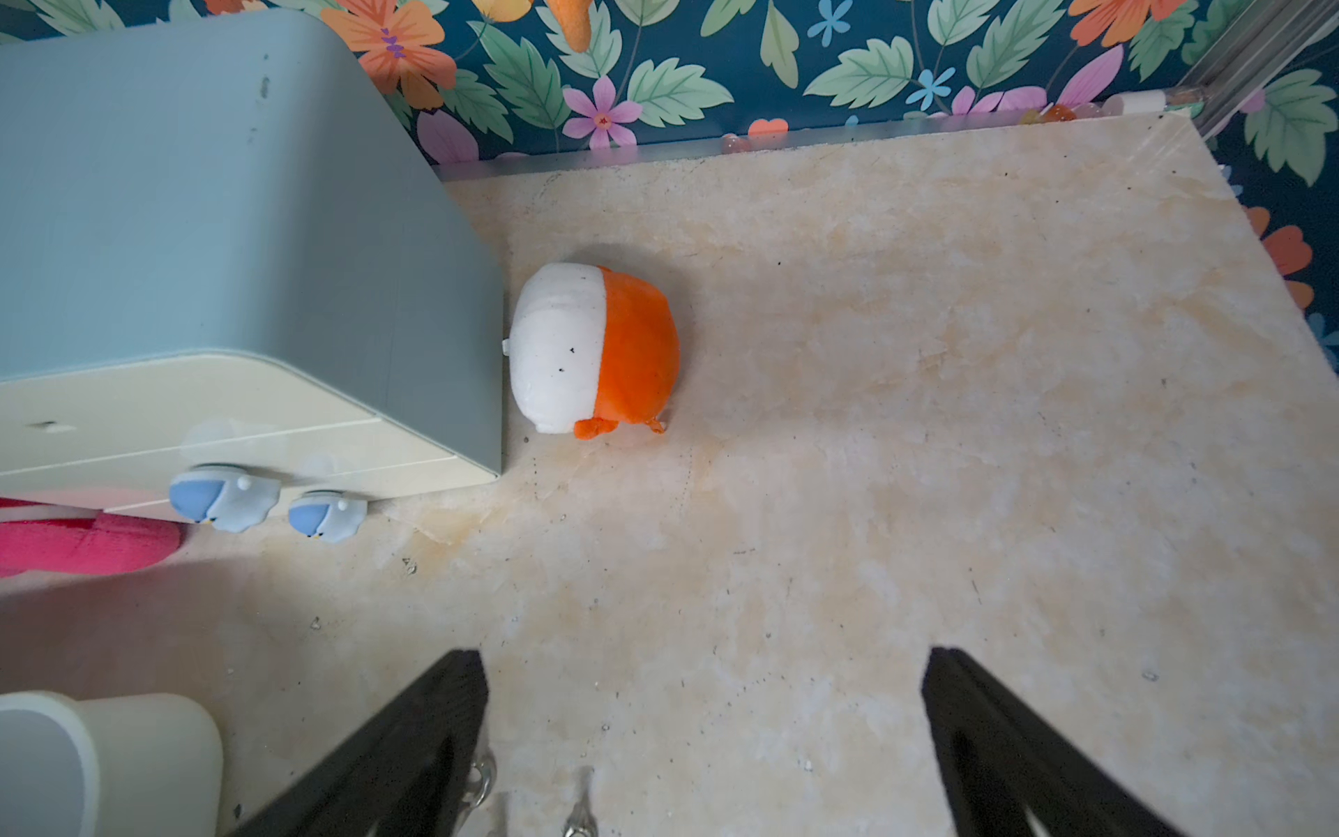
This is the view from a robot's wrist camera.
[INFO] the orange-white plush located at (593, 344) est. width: 9.2 cm
